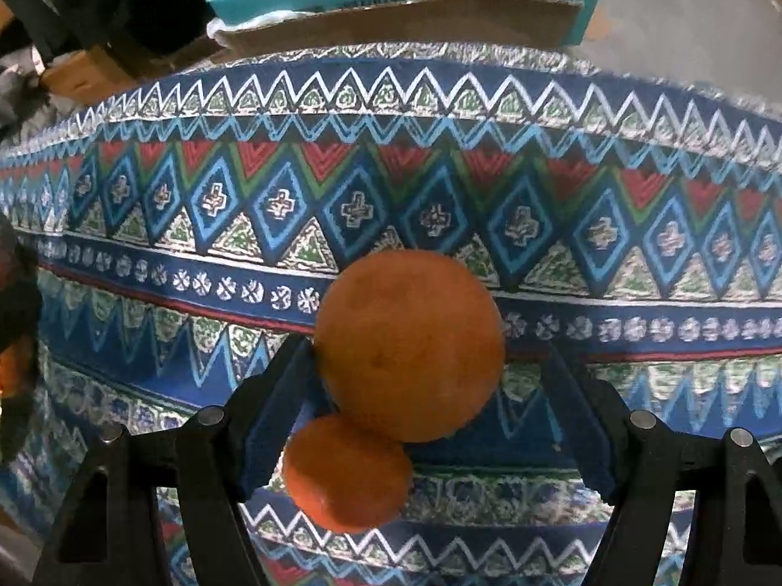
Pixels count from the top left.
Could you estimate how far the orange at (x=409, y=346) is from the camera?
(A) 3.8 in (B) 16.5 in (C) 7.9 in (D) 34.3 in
A
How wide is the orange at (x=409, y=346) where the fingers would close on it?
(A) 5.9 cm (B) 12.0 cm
A
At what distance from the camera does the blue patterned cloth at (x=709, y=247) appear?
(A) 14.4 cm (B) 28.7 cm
A
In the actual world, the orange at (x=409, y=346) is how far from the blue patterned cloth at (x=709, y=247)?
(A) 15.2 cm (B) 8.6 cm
A
